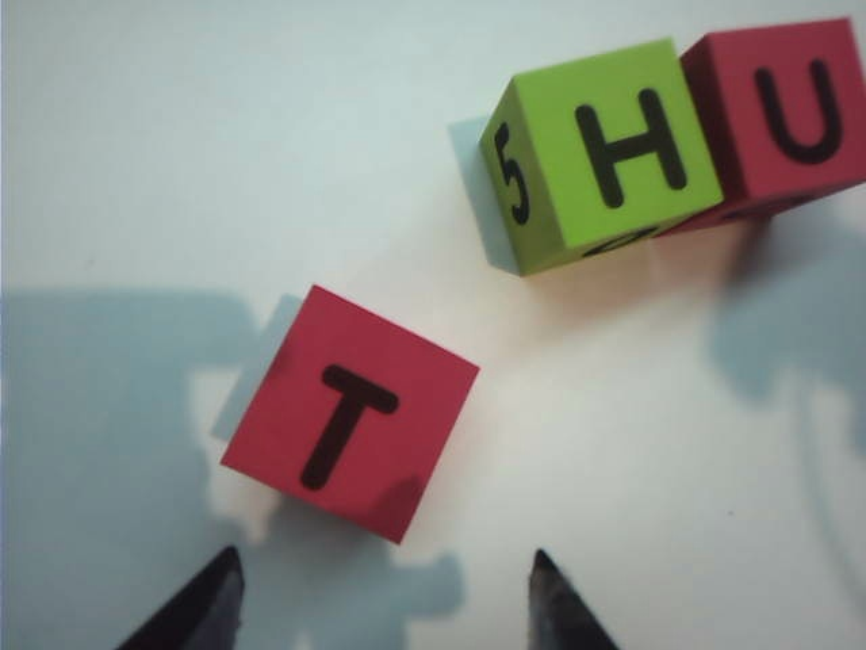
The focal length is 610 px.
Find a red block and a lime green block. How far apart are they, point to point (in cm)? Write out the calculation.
Red block: at (347, 423), depth ≈ 15.8 cm
Lime green block: at (593, 145), depth ≈ 17.4 cm
Gap across the image ≈ 10.1 cm
Depth gap = 17.4 - 15.8 = 1.6 cm
Total distance = √(gap across the image² + depth gap²) = √(10.1² + 1.6²) = 10.2 cm
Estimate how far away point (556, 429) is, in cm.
21.6
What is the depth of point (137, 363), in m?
0.199
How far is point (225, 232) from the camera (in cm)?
20.6
